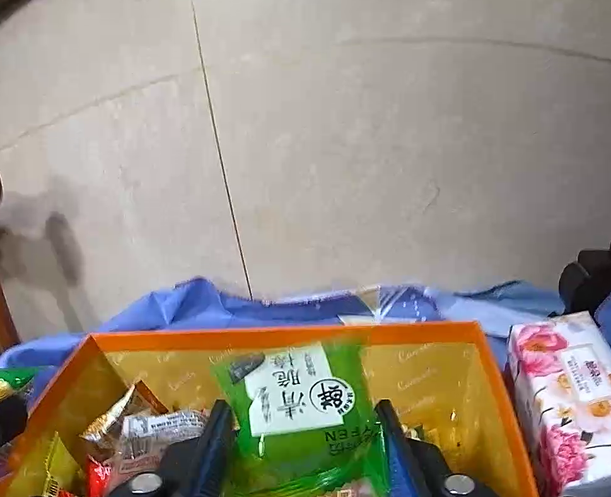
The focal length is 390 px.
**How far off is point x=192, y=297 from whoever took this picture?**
The depth is 19.0 in.

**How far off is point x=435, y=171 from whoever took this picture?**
The depth is 15.8 in.

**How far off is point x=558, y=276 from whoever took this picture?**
The depth is 16.6 in.

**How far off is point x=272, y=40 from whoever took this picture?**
The depth is 14.5 in.

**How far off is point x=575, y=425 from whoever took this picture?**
The depth is 7.7 in.

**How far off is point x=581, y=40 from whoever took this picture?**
The depth is 12.0 in.

